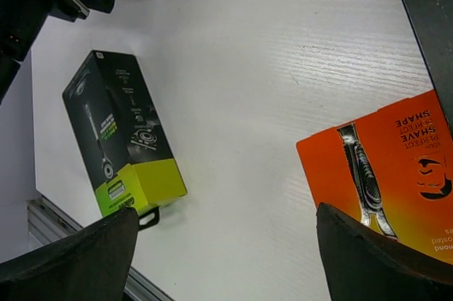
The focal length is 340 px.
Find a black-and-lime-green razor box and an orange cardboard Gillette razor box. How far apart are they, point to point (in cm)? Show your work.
Black-and-lime-green razor box: at (130, 164), depth ≈ 33.9 cm
Orange cardboard Gillette razor box: at (387, 167), depth ≈ 21.3 cm
Difference across the image ≈ 20.2 cm
Depth difference = 33.9 − 21.3 = 12.6 cm
Distance = √(difference across the image² + depth difference²) = √(20.2² + 12.6²) = 23.8 cm
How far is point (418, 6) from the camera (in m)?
0.163
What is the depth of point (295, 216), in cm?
29.0
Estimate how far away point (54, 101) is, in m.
0.564
